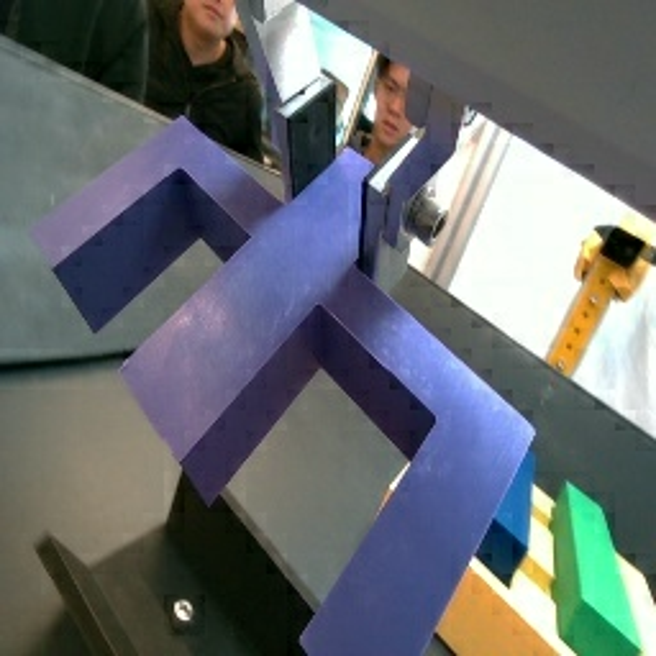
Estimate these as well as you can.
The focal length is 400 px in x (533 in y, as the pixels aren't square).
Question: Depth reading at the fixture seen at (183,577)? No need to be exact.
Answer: 9 inches

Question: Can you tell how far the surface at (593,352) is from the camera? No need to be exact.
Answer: 23 inches

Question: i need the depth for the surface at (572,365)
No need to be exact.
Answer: 23 inches

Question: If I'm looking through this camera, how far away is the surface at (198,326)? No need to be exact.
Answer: 4 inches

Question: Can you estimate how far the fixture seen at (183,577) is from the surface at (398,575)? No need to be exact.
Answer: 7 inches

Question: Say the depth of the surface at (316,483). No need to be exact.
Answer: 15 inches

